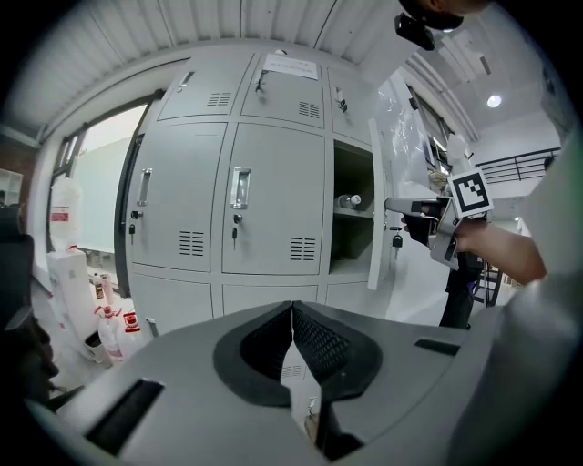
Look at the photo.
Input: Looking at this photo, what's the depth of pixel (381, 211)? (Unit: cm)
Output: 23.7cm.
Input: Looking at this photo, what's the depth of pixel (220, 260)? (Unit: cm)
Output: 32.2cm.
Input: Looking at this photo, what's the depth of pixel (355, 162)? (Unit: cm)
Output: 48.9cm.
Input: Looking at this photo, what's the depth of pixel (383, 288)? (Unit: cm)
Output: 43.3cm.
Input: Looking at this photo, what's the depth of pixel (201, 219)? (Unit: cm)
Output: 30.9cm.
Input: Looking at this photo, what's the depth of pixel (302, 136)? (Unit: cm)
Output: 35.6cm.
